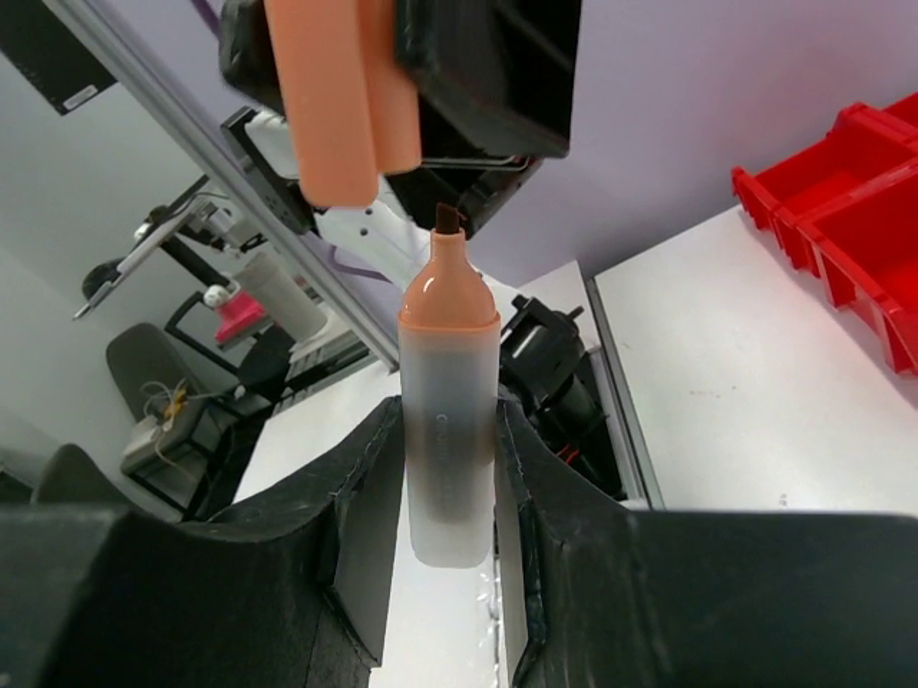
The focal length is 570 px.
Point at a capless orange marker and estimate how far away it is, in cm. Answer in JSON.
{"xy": [449, 416], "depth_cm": 13.5}
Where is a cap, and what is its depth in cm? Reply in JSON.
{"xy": [343, 93], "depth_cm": 8.8}
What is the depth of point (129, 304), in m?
2.431
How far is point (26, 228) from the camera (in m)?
2.125
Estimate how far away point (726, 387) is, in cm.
50.1
